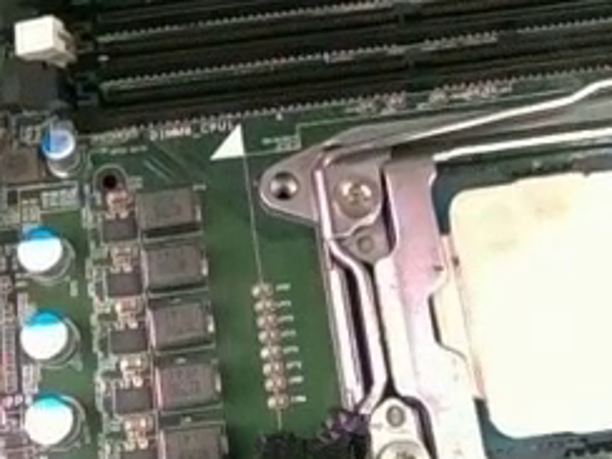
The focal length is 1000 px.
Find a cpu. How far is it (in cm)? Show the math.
Pixel: (578, 302)
Edges: (573, 171), (600, 430)
Apparent size = √((600 - 573)² + (430 - 171)²) = 260 px
True size ≈ 4.4 cm
Depth = focal length · true size / apparent size = 1000 · 4.4 / 260 = 16.9 cm
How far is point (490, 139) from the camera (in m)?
0.185
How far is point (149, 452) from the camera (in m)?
0.170
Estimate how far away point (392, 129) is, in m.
0.190
